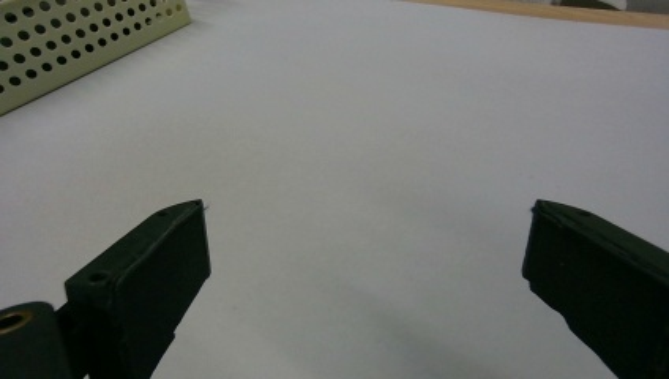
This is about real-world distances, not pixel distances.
Work out how far pixel (x=589, y=357) is from pixel (x=147, y=297). -> 15.6 cm.
Pixel (x=589, y=357) and pixel (x=81, y=146): which is further from the camera? -> Pixel (x=81, y=146).
I'm trying to tell which is farther from the camera, pixel (x=103, y=166) or pixel (x=73, y=264). -> Pixel (x=103, y=166).
How far into the scene is pixel (x=147, y=297), counting from the camera? -> 6.7 cm.
